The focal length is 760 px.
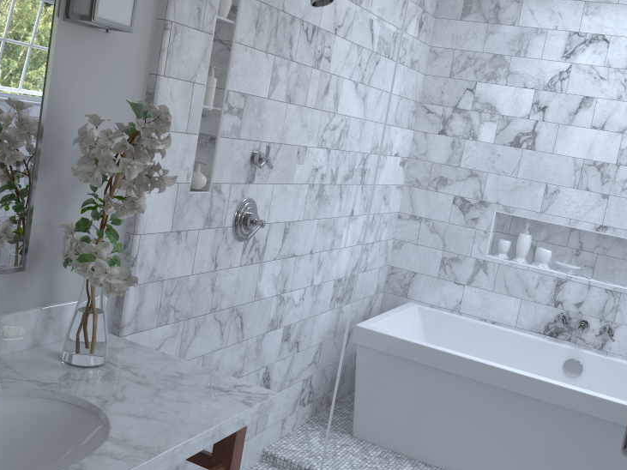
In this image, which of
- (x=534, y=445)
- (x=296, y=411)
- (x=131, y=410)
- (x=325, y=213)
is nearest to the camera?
(x=131, y=410)

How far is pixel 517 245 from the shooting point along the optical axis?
232 inches

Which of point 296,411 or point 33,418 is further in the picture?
point 296,411

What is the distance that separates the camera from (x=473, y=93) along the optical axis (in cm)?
650

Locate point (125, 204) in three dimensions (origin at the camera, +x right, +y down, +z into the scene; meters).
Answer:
(-0.47, -0.08, 1.89)

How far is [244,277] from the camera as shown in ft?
16.7

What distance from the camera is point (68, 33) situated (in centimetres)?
193

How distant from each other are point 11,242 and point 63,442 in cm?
51

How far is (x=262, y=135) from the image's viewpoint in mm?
5496

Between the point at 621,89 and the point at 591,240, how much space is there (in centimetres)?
130

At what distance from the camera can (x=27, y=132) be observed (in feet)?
6.09

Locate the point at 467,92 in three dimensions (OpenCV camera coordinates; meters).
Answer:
(1.32, -1.23, 6.53)

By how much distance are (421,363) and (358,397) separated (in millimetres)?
504

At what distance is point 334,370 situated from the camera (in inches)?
219

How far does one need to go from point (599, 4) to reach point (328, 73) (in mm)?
2461

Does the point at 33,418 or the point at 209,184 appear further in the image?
the point at 209,184

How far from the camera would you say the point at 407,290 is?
6040 mm

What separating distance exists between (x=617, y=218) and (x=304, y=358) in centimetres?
258

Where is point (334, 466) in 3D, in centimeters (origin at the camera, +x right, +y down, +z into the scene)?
(13, 144, 476)

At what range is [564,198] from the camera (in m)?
5.91

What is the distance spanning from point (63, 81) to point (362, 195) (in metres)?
4.12

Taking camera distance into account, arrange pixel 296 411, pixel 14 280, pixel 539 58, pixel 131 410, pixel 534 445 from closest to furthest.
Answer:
pixel 131 410 → pixel 14 280 → pixel 534 445 → pixel 296 411 → pixel 539 58
